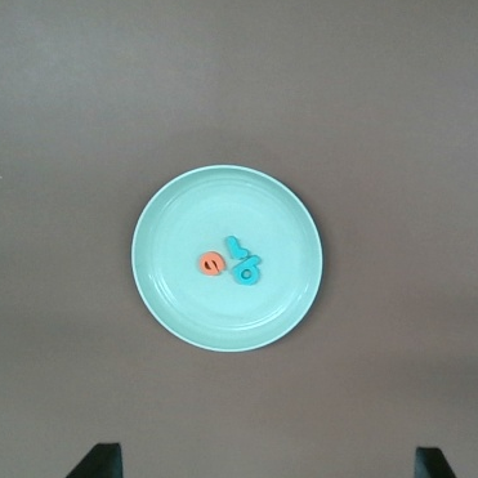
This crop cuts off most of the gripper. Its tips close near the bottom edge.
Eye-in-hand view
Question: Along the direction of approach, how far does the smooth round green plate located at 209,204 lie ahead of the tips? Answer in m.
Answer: 0.373m

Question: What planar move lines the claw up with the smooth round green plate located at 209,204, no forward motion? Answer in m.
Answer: 0.087m to the left, 0.093m up

